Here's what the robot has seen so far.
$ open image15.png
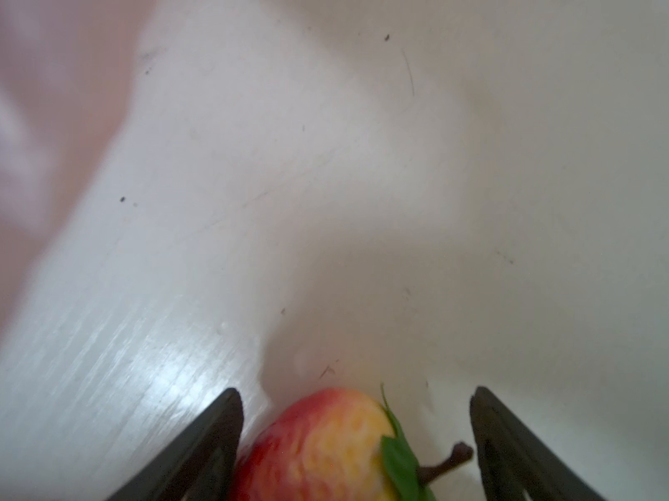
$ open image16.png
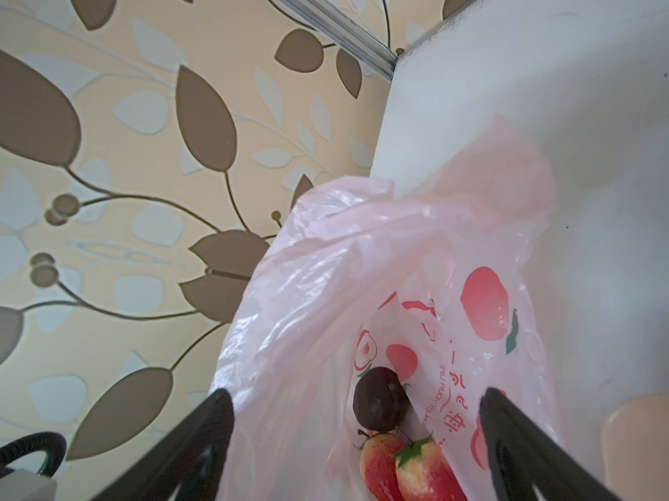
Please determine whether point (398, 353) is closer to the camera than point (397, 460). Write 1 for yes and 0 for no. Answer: 0
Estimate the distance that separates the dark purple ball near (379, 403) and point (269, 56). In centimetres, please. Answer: 53.8
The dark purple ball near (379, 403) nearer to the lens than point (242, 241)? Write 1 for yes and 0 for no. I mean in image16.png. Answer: 1
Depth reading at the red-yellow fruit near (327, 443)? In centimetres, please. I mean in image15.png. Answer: 8.3
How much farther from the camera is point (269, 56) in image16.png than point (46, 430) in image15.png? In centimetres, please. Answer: 39.0
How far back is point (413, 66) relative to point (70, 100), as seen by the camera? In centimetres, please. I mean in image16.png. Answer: 7.6
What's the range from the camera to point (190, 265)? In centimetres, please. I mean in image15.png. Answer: 10.7
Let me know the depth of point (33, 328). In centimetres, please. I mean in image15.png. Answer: 10.5
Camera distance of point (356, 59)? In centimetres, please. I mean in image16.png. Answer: 57.0
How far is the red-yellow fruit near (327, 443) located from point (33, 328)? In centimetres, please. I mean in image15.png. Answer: 10.7
